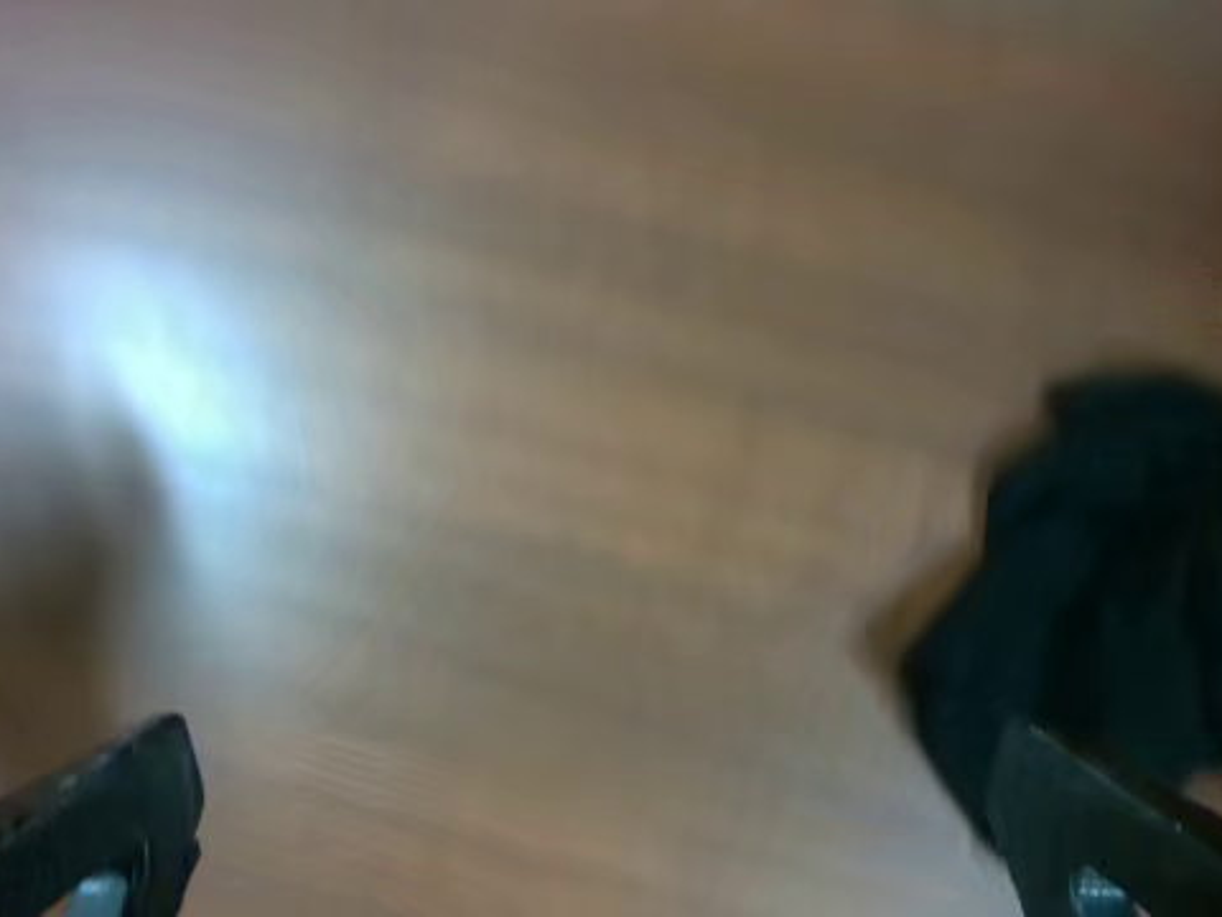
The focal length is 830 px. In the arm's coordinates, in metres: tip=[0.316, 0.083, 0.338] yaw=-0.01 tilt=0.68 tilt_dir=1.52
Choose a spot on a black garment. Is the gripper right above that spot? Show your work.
Black garment: pixel (1190, 620)
Where the gripper would land: (592, 687)
Error right in the image ~ 0.286 m
Error up in the image ~ 0.035 m
Image right, in the arm's axes = (cos(yaw), sin(yaw)) = (cos(-0.01), sin(-0.01)) = (1.000, -0.010)
Image up, in the arm's axes = (-sin(yaw), cos(yaw)) = (0.010, 1.000)
Move = error right * image right + error up * image up = 0.286 * (1.000, -0.010) + 0.035 * (0.010, 1.000) = (0.286, 0.032) m
Target = tip + move = (0.316, 0.083) + (0.286, 0.032) = (0.602, 0.115) m
Distance to move = sqrt(0.286**2 + 0.032**2) = 0.288 m
Lined up (within 0.02 m)? 0.288 >= 0.02, so no
